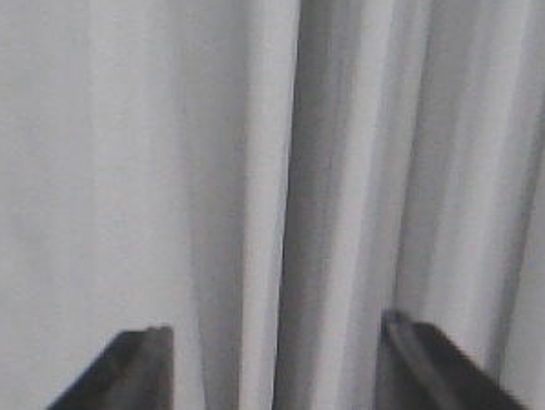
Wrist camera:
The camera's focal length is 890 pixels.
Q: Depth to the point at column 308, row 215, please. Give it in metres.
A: That's 0.71 metres.
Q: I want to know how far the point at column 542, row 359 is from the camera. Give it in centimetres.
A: It's roughly 77 centimetres from the lens.
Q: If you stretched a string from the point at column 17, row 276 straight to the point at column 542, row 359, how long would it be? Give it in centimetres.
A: Best guess: 44 centimetres.
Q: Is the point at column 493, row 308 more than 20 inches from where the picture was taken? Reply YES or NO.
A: YES
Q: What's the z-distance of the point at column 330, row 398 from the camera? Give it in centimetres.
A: Around 73 centimetres.
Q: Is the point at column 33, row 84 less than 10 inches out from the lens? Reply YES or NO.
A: NO
